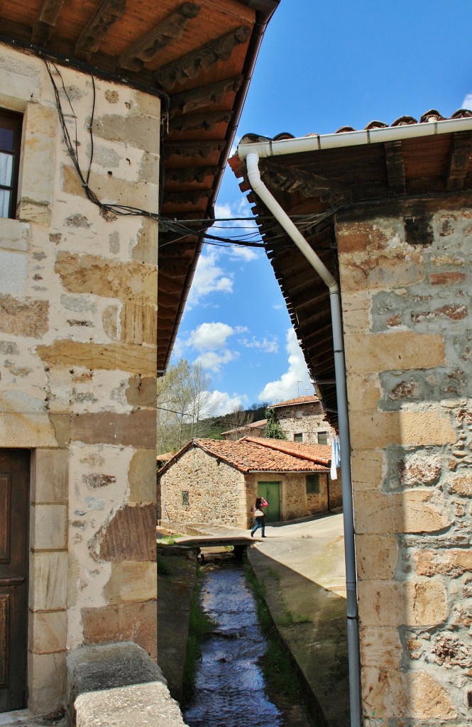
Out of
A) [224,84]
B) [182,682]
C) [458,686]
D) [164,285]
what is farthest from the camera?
[164,285]

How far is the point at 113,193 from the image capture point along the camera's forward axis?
3590mm

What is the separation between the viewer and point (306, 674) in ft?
18.1

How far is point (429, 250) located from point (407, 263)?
17cm

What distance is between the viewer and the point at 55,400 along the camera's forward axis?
315 centimetres

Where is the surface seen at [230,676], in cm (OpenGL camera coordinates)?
(-7, -375, -677)

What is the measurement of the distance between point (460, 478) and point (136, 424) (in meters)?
1.98

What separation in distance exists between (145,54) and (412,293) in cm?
233

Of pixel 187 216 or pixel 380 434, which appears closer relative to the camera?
pixel 380 434

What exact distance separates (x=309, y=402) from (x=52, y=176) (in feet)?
101

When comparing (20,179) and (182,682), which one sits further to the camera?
(182,682)

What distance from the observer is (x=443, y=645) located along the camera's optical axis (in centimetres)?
328

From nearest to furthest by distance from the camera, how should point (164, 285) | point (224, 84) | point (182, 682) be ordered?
point (224, 84) < point (182, 682) < point (164, 285)

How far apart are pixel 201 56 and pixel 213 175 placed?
1186 millimetres

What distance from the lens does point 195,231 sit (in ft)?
13.7

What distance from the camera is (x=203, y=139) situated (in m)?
4.52

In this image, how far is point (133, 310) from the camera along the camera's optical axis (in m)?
3.50

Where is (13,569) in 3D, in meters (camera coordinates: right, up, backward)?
(-1.20, -1.11, -3.04)

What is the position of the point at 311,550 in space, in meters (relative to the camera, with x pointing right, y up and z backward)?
(1.88, -4.64, -14.00)

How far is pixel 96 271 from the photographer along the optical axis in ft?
11.2

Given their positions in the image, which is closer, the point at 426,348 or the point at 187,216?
the point at 426,348

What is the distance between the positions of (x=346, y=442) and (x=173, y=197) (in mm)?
2804

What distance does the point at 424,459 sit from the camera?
3.48 m
